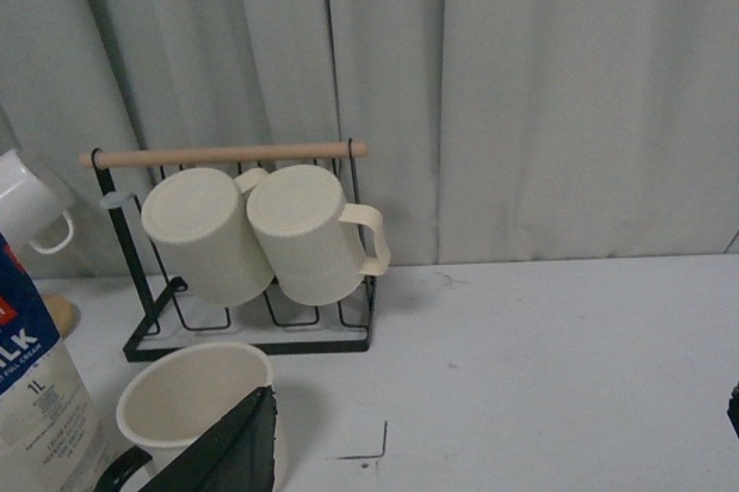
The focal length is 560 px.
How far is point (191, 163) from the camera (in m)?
0.47
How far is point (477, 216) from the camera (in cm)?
59.1
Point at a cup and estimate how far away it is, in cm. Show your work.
Location: (302, 216)
Edge pixels: (290, 167), (350, 292)
Span in pixels = √((350 - 290)² + (292 - 167)²) = 139 px
Physical span ≈ 11.3 cm
Depth = focal length × physical span / span in pixels = 560 × 11.3 / 139 = 45.5 cm
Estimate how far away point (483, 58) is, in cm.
48.9
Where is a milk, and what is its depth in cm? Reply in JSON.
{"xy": [49, 446], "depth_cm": 33.1}
